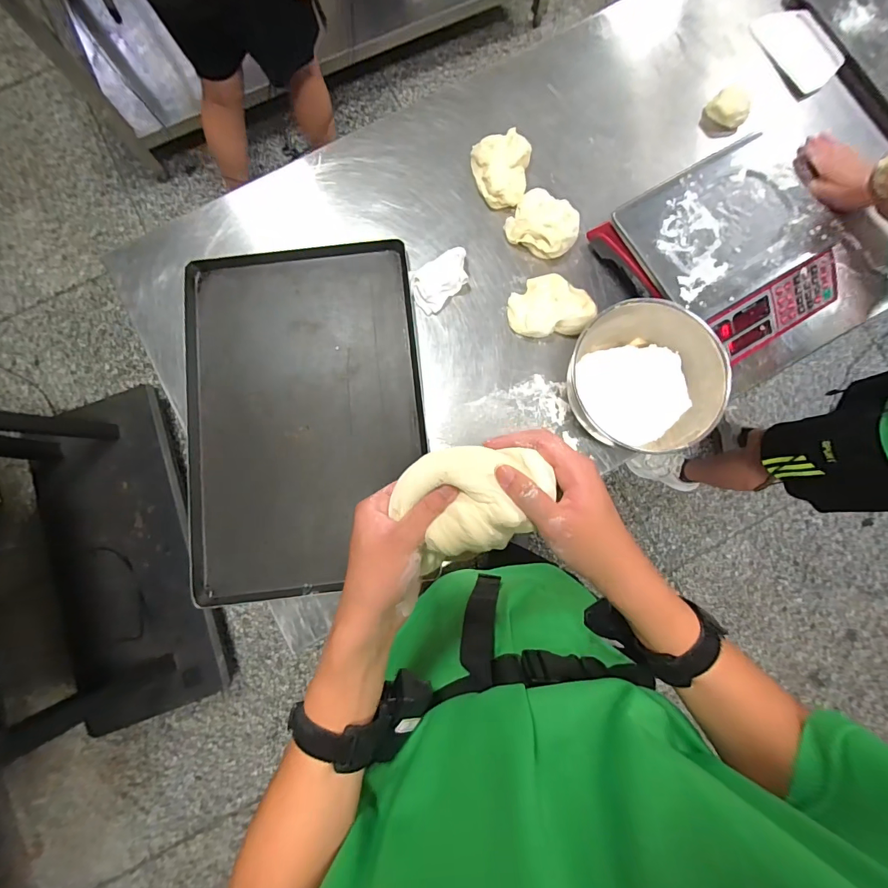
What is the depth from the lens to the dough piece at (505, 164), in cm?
75.8
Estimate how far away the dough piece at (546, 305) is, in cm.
72.8
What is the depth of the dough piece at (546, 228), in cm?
74.0
